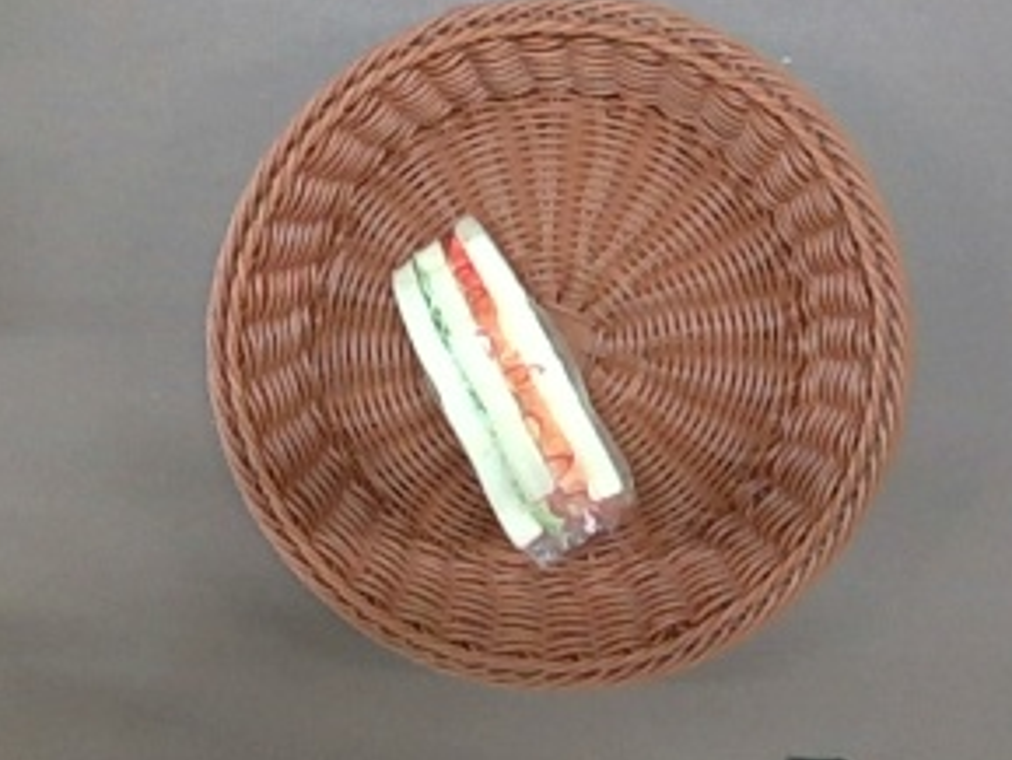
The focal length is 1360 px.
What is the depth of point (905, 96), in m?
0.61
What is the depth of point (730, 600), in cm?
58.8
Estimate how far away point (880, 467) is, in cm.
56.9
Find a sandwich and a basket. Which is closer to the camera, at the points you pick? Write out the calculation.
Sandwich: at (513, 390), depth ≈ 52.9 cm
Basket: at (765, 218), depth ≈ 59.9 cm
Compare the depths: 52.9 < 59.9
Answer: sandwich
